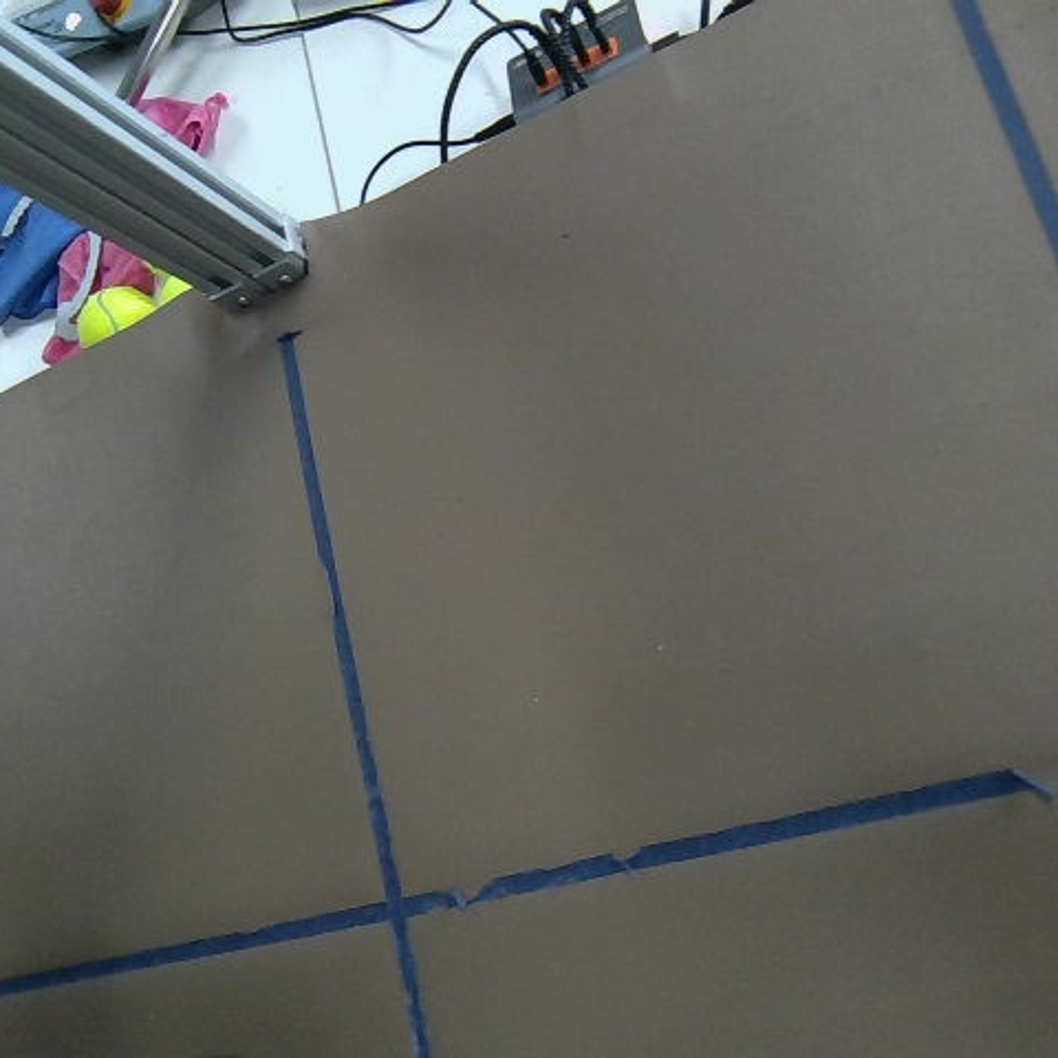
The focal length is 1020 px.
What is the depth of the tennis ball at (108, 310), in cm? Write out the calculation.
Physical size ≈ 5.5 cm
Endpoints: (77, 327), (141, 293)
Apparent size = √((141 - 77)² + (327 - 293)²) = 72 px
Depth = focal length · physical size / apparent size = 1020 · 5.5 / 72 = 77.9 cm
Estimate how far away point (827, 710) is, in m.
0.46
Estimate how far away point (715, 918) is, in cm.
47.0
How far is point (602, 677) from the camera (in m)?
0.51
